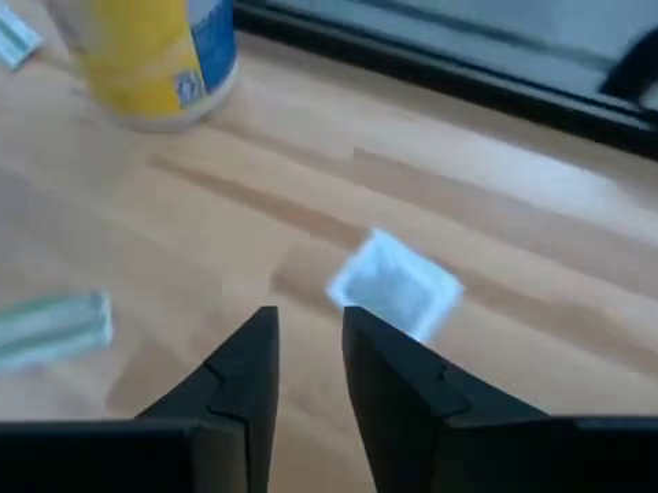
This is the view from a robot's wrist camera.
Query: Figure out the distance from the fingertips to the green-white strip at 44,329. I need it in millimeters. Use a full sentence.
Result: The gap from the gripper tips to the green-white strip at 44,329 is around 190 mm.
